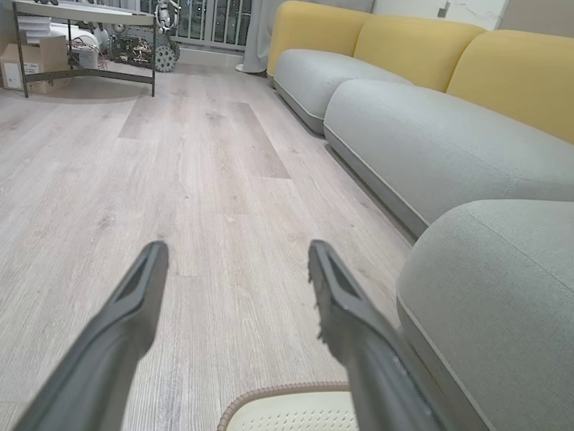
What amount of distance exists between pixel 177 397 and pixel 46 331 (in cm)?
29.0

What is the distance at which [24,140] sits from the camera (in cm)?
129.4

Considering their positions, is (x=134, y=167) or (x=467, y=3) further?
(x=467, y=3)

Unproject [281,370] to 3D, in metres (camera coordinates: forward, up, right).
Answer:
(0.678, -0.293, -0.012)

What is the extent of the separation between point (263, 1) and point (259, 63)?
1.737 ft

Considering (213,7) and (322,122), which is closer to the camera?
(322,122)

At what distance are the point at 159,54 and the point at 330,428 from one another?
118.75 inches

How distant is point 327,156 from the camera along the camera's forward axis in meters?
1.747

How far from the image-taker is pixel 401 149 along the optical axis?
1223mm

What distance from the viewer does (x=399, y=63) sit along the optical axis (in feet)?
7.287

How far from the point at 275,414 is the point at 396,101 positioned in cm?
120.5

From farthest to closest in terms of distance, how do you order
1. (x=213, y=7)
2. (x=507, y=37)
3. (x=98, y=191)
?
1. (x=213, y=7)
2. (x=507, y=37)
3. (x=98, y=191)

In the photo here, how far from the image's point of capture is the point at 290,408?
0.490 meters

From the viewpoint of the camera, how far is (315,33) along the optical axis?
8.827 feet

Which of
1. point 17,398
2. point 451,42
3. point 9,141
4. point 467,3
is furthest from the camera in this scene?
point 467,3

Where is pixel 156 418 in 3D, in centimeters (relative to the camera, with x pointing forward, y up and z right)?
(54.9, -32.6, -20.9)

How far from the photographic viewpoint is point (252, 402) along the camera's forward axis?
458mm

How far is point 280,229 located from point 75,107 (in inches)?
54.71

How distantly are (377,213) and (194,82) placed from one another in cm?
197.2

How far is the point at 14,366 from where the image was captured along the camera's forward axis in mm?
561

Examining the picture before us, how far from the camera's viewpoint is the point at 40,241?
836 millimetres

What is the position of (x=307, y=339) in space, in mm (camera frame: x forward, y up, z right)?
(757, -259, 41)

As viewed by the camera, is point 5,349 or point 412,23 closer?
point 5,349
